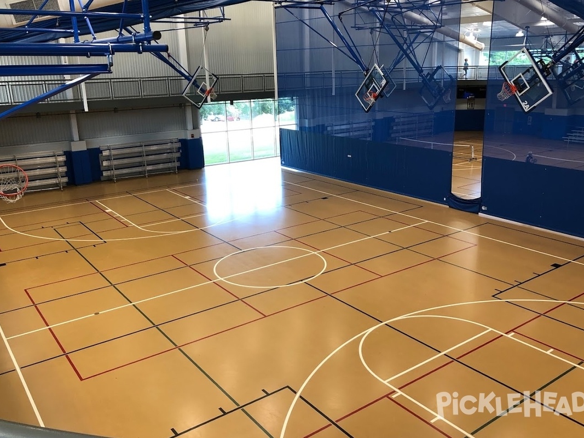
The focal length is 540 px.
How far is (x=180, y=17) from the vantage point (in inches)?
721

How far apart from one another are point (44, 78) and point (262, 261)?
1549cm

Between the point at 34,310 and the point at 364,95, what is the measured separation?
14.2 m

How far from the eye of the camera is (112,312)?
10.8 metres

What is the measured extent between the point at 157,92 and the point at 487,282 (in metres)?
18.9

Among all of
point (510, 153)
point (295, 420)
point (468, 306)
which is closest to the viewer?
point (295, 420)

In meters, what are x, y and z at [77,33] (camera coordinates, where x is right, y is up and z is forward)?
(-3.89, 3.38, 9.82)

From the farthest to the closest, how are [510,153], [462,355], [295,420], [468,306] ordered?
[510,153], [468,306], [462,355], [295,420]

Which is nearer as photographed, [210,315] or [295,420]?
[295,420]

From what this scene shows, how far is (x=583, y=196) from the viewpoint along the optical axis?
14.0 metres

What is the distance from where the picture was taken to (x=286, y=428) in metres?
7.24

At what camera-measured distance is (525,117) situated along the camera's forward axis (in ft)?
49.3

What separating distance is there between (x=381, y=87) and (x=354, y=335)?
12399 mm

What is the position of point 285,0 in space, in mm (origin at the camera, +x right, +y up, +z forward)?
(-194, 7151, 17556)

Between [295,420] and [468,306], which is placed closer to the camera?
[295,420]

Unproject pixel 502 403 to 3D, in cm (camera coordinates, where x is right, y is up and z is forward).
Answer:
(301, -264, 758)

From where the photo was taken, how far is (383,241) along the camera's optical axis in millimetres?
14643

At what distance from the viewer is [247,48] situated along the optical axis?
92.5 ft

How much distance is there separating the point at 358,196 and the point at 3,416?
1439 cm

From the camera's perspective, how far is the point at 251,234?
15.6 meters

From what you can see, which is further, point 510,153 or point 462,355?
point 510,153

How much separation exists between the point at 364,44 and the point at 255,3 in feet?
33.9

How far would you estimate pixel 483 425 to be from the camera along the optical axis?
23.5ft
